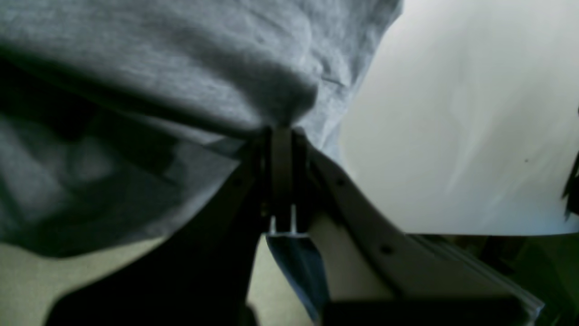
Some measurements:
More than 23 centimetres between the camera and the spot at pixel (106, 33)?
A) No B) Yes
A)
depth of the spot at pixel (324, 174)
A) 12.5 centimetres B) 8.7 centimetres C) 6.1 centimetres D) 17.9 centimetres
B)
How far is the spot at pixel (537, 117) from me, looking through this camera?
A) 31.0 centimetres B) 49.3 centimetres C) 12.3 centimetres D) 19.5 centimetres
A)
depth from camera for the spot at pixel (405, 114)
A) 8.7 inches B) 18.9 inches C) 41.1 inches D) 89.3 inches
A)
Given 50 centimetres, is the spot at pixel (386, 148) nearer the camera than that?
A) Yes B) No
A)
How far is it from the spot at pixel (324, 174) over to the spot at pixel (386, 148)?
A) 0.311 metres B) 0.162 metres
B)
